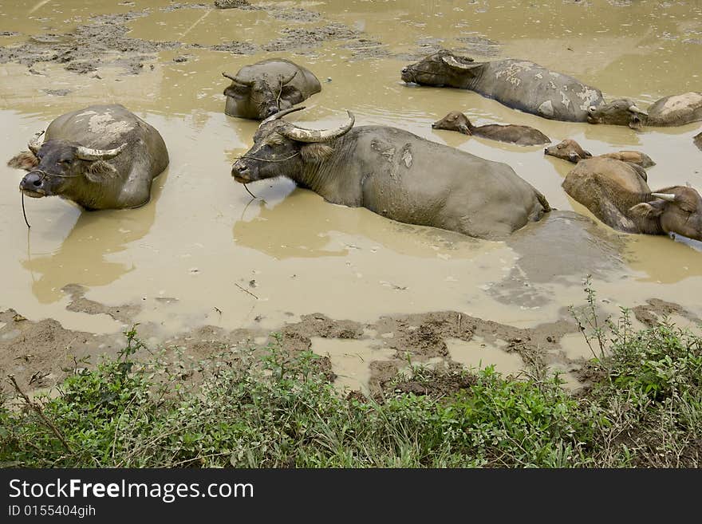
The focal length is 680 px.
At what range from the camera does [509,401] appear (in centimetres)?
346

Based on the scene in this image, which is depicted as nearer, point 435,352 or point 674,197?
point 435,352

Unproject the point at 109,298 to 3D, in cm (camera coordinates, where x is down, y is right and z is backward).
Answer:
(26, -171, -478)

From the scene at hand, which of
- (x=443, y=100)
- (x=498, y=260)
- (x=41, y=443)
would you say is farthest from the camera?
(x=443, y=100)

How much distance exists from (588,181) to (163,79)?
634 centimetres

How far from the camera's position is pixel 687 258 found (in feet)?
18.0

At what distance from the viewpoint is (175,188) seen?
6562mm

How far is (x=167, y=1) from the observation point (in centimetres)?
1480

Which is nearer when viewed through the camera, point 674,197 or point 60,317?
point 60,317

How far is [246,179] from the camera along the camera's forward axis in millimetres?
6188

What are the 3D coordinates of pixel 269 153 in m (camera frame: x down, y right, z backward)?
(-1.03, -0.77, -6.39)

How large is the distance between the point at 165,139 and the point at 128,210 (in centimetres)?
181

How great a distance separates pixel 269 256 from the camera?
5.44 metres

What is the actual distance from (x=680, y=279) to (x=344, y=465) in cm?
334

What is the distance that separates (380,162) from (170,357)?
2.91 m

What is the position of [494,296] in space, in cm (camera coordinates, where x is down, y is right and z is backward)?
(25, 104, -488)

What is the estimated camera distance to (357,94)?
30.8 feet

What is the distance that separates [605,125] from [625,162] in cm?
201

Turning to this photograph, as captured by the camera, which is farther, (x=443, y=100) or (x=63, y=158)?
(x=443, y=100)

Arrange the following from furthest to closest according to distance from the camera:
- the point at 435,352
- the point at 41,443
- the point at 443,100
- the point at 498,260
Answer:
the point at 443,100, the point at 498,260, the point at 435,352, the point at 41,443

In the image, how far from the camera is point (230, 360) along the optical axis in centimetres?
404

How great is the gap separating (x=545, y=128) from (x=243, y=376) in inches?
237

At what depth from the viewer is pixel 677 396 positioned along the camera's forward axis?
3.52 m
